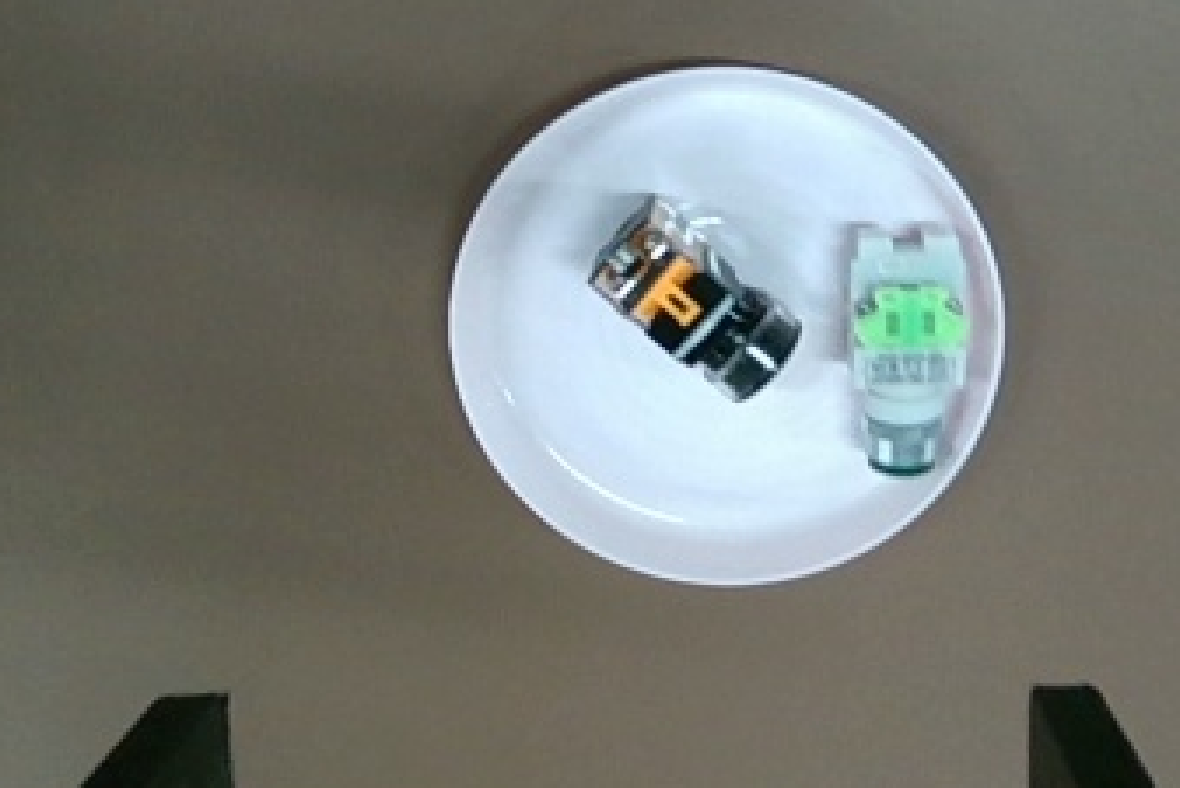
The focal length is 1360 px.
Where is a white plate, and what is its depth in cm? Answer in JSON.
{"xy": [684, 481], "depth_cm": 47.9}
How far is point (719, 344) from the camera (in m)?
0.432
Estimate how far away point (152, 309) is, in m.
0.471
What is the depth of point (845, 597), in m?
0.497
